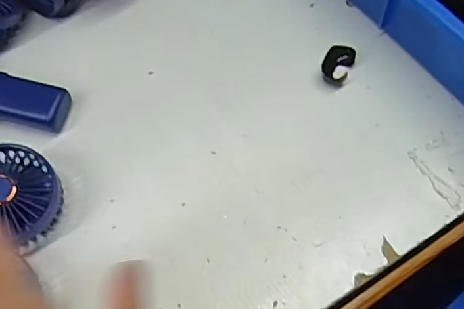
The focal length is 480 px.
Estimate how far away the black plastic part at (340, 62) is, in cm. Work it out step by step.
Edge pixels: (348, 46), (327, 82)
Real size ≈ 4.2 cm
Size in pixels = sqrt((348 - 327)^2 + (82 - 46)^2) = 42 px
Depth = focal length * real size / size in pixels = 480 * 4.2 / 42 = 48.0 cm
